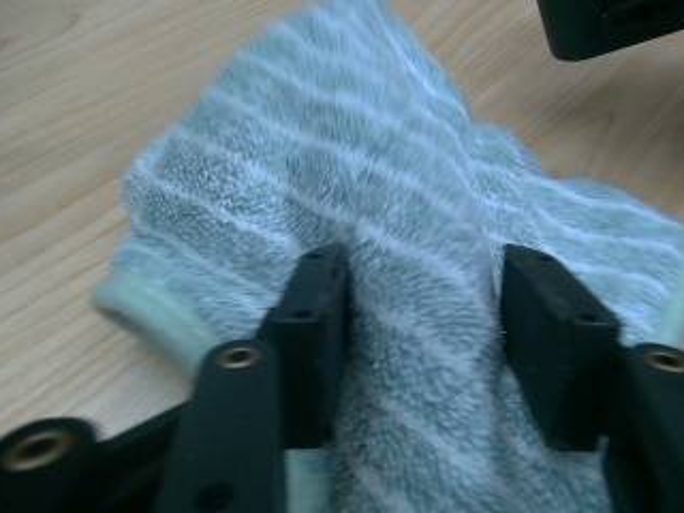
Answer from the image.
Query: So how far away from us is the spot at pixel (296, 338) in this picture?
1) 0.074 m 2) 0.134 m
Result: 1
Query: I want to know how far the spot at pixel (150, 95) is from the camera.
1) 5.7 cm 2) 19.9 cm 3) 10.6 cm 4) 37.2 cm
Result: 2
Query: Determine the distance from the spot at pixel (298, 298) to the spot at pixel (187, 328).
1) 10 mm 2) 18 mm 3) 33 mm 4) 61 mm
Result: 3
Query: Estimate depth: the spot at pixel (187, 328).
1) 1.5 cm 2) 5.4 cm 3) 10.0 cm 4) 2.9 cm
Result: 3
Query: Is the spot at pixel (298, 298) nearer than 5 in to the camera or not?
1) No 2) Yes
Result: 2
